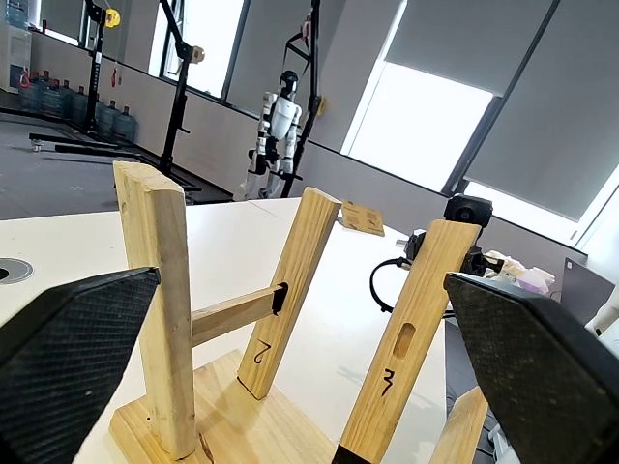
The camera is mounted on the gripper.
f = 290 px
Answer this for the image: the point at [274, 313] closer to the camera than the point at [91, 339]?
no
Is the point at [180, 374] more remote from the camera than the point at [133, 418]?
no
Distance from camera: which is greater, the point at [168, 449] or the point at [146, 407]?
the point at [146, 407]
